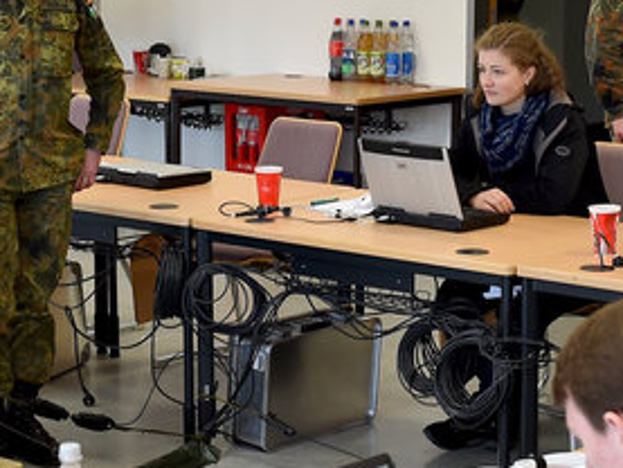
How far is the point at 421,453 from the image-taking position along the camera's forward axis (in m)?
5.56

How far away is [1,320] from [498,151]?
62.2 inches

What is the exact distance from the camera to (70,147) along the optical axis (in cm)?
529

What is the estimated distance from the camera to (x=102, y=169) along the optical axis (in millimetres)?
6357

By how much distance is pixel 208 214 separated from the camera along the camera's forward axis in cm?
566

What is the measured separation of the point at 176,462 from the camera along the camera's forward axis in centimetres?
545

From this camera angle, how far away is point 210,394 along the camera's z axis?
566 centimetres

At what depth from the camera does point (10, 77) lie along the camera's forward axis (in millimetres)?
5146

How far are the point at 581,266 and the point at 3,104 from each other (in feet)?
5.53

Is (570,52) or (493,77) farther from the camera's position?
(570,52)

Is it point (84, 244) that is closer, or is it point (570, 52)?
point (84, 244)

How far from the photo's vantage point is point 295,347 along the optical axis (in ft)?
18.3

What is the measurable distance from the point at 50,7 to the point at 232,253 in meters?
1.39

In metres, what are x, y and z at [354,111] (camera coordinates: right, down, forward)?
(0.20, -0.57, 8.51)

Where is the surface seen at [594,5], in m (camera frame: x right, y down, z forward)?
(1.00, -0.81, 6.43)

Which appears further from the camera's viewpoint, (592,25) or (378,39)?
(378,39)

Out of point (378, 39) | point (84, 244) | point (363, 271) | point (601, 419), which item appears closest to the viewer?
point (601, 419)

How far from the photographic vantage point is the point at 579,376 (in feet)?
6.38

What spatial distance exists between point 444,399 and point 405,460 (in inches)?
13.3

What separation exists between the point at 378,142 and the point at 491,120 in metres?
0.36

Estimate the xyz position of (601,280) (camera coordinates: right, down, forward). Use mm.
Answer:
(738, 117, 4598)

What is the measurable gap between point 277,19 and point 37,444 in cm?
483

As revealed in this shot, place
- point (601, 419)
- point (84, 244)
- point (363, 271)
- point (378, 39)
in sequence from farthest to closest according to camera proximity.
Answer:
point (378, 39) > point (84, 244) > point (363, 271) > point (601, 419)
